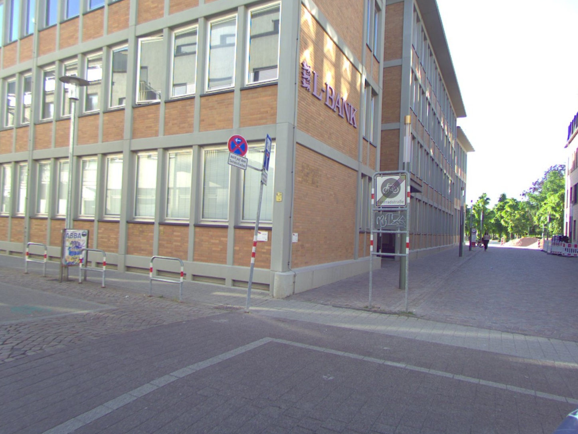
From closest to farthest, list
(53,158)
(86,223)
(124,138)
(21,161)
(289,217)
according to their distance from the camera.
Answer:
(289,217) → (124,138) → (86,223) → (53,158) → (21,161)

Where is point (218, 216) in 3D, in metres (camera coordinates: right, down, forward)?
(-1.79, -0.02, 9.91)

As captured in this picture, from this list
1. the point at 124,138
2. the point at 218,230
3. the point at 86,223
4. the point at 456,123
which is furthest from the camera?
the point at 456,123

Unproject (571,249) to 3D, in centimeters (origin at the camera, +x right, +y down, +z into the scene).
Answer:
(2337, 263, 3450)

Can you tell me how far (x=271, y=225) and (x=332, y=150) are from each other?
3542 mm

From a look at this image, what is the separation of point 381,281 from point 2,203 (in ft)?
46.9

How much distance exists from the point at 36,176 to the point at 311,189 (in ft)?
33.4

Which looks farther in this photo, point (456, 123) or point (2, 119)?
point (456, 123)

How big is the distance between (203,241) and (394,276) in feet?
21.0

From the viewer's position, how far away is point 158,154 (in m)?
10.7

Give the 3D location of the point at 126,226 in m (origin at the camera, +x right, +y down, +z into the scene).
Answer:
(-4.67, 0.26, 11.11)

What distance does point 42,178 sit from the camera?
1343 centimetres

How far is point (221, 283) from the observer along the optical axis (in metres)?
9.55

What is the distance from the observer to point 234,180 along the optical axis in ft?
31.2

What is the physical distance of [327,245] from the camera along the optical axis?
1123 cm

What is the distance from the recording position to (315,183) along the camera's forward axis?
10.4m

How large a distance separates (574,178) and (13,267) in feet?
182

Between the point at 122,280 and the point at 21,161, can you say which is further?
the point at 21,161

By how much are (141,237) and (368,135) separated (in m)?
8.74

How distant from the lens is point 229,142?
23.4 feet

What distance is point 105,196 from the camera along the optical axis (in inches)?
464

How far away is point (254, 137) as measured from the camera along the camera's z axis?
9.27m

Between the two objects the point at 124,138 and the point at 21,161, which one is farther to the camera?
the point at 21,161
